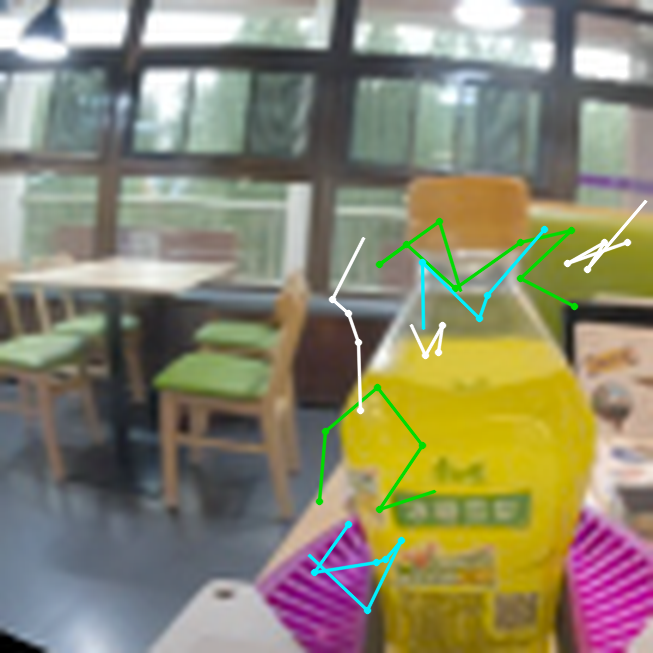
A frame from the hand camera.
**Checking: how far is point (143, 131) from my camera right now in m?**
about 3.06 m

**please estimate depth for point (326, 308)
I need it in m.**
about 2.81 m

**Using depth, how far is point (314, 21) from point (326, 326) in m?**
about 1.84 m

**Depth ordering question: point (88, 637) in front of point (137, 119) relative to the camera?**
yes

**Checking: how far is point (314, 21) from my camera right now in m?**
about 2.88 m

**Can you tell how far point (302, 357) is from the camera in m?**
about 2.85 m

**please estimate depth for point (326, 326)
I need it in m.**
about 2.80 m

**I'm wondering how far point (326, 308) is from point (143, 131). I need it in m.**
about 1.64 m

